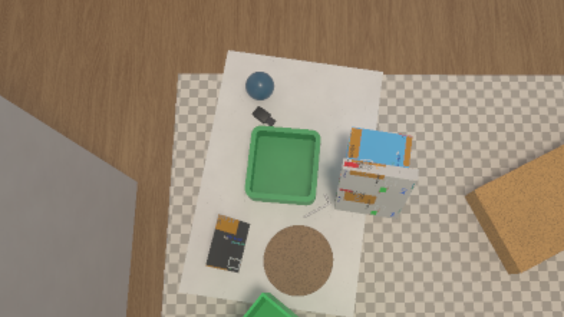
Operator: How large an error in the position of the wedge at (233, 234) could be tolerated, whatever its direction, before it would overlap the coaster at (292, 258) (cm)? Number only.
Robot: 2.9
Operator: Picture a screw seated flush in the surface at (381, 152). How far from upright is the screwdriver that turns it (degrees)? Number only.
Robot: 0
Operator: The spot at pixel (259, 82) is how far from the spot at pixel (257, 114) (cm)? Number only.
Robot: 5.2
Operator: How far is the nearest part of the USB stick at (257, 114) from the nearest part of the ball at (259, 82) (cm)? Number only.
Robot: 0.9
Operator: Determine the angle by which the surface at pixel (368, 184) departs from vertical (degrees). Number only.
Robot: 11
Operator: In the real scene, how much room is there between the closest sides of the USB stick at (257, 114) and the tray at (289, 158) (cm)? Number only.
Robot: 0.8
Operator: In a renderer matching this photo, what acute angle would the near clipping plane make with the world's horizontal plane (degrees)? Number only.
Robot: 14
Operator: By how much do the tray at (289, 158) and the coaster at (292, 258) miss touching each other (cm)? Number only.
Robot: 3.0
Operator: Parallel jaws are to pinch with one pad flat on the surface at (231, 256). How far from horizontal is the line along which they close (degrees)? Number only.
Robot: 38
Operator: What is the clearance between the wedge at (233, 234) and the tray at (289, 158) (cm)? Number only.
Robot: 3.3
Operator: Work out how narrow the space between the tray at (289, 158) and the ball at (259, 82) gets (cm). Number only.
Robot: 4.4
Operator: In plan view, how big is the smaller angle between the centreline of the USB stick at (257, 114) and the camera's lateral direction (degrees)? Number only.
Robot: 38
